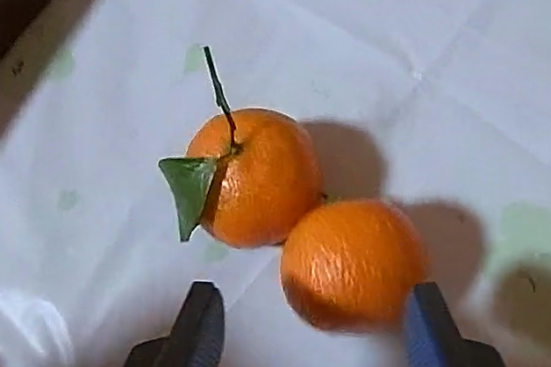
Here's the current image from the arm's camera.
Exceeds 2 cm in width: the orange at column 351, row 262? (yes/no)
yes
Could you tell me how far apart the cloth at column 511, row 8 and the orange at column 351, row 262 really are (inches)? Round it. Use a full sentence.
A string stretched from the cloth at column 511, row 8 to the orange at column 351, row 262 would measure 5 in.
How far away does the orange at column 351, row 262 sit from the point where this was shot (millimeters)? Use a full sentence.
The orange at column 351, row 262 is at a depth of 131 mm.
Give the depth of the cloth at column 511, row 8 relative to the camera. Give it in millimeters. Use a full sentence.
From the lens, the cloth at column 511, row 8 is about 197 mm away.
